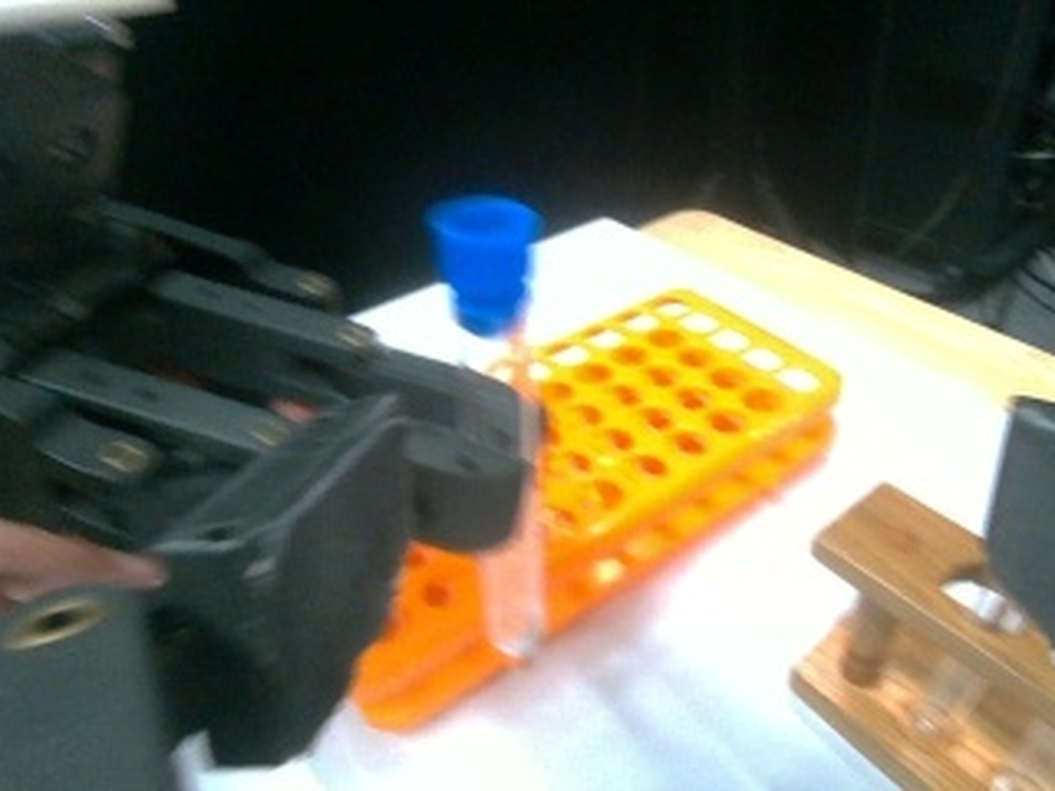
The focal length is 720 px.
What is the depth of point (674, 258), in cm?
53.4
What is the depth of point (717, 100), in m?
1.508
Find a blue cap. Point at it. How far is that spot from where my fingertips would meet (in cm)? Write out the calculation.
Where the fingertips would meet: at (681, 435), depth ≈ 11.2 cm
Blue cap: at (482, 225), depth ≈ 11.3 cm
Ahead = object depth − fingertip depth = 11.3 − 11.2 = 0.1 cm
Right of the fingertips ≈ -3.1 cm
Down from the fingertips ≈ -3.3 cm
Straight-line distance = √(ahead² + right² + down²) = √(0.1² + (-3.1)² + (-3.3)²) = 4.5 cm
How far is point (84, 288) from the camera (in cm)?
14.3
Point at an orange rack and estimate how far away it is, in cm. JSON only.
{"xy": [687, 400], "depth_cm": 33.1}
